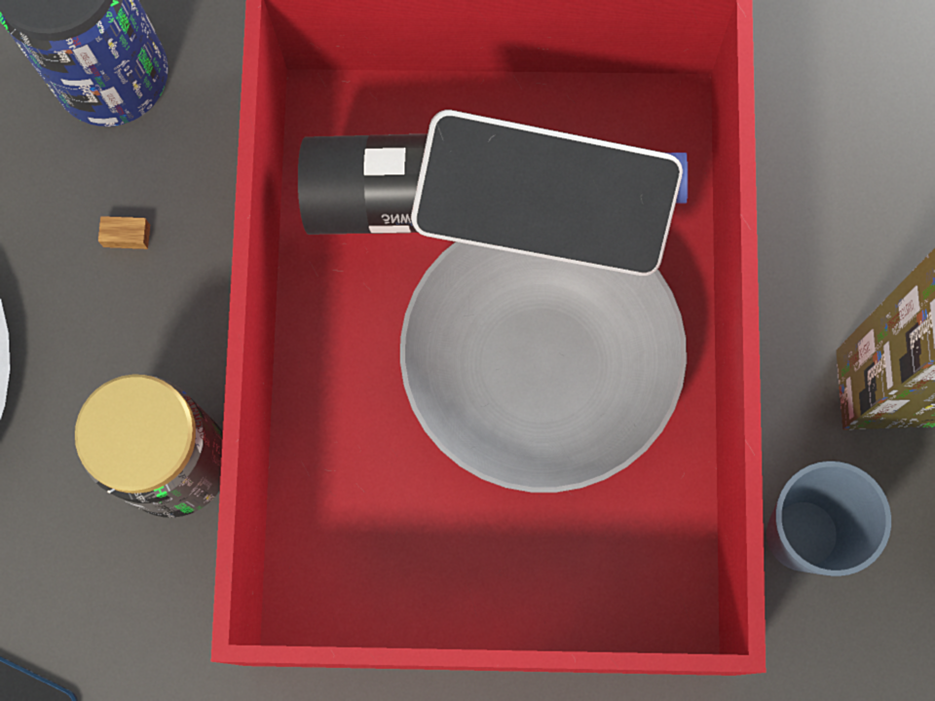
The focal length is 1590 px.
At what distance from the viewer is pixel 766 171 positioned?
1.04m

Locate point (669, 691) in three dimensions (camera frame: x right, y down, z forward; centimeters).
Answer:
(12.4, 20.9, 97.0)

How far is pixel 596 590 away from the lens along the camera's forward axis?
98.1 centimetres

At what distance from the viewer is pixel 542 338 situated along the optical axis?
1.01 metres

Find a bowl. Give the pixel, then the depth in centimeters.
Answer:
(541, 365), 100.8 centimeters

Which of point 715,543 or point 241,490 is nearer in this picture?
point 241,490

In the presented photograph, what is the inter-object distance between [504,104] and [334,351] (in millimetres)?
200

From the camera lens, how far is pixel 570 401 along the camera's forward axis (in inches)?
39.47

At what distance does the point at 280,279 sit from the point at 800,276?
0.34m

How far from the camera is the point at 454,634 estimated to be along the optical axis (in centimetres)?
97.7

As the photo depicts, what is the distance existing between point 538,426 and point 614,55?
24.5 cm

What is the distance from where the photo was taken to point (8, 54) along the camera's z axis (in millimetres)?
1068

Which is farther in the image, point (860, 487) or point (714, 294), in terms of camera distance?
point (714, 294)

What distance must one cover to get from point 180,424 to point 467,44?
0.31m

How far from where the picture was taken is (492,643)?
3.199ft

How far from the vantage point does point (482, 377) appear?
100.7cm

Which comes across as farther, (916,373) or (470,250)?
(470,250)

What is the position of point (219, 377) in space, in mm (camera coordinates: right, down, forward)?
(-159, 17, 1017)

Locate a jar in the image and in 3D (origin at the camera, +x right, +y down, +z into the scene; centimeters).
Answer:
(150,445), at (-17.8, 5.3, 88.9)
